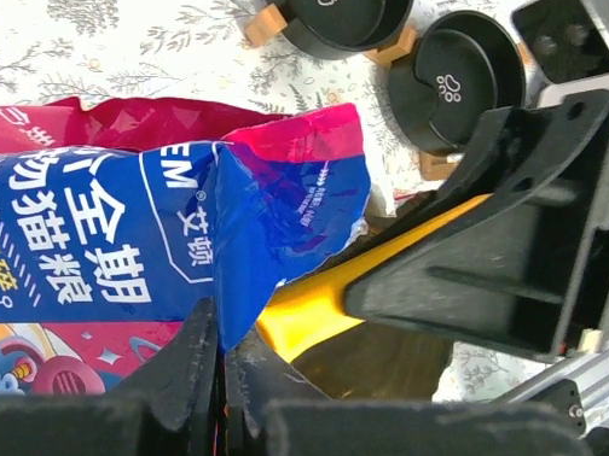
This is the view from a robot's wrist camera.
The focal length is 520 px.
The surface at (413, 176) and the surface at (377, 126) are 6.4 cm apart.
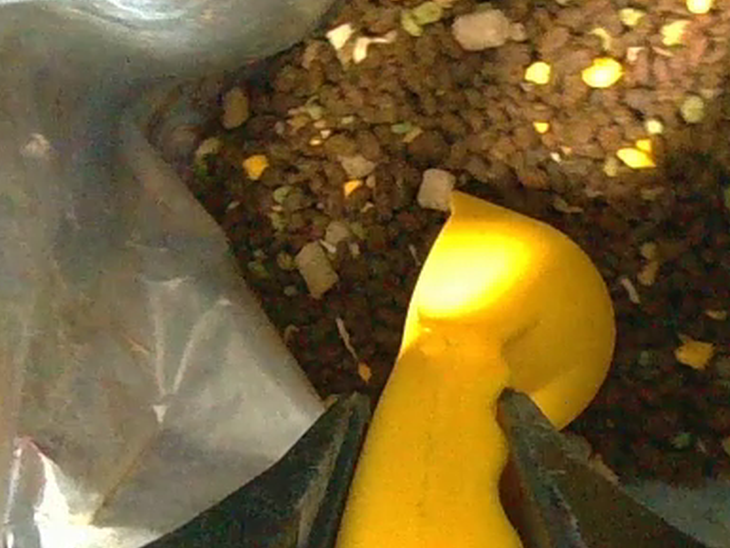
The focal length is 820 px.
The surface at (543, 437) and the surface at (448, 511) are 2.3 cm apart.
